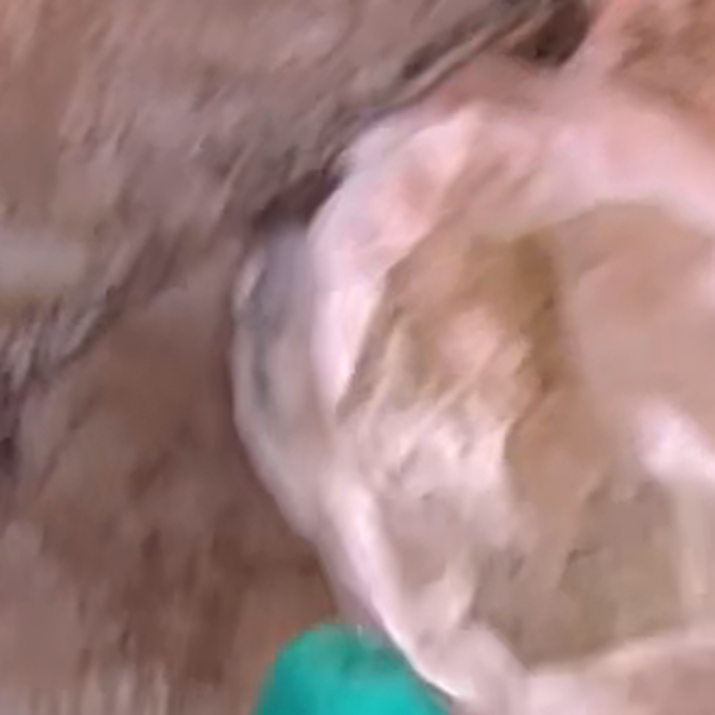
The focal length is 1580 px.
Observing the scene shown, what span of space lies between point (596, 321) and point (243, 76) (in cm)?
36.4

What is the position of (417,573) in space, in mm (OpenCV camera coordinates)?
(27, 101, 760)

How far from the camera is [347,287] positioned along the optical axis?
31.64 inches

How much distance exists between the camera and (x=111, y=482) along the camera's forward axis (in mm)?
1143

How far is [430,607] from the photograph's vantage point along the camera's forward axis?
29.03 inches

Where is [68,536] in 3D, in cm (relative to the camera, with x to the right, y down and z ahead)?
(-21.0, 13.0, 114.4)

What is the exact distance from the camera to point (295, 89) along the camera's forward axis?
113.2cm

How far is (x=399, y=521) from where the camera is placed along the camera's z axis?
2.959ft

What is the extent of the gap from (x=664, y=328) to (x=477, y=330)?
0.348 ft

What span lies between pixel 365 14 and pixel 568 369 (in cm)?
32.4

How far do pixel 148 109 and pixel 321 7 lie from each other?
0.15m

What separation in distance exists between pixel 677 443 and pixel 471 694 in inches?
9.48

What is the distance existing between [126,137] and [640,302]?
0.43 m

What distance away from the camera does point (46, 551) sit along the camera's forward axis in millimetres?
1144

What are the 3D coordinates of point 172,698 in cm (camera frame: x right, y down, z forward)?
(-13.5, 24.6, 115.9)

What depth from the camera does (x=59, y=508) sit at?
1.14 metres

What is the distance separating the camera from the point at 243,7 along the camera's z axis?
44.72 inches

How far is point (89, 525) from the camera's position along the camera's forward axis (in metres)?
1.15
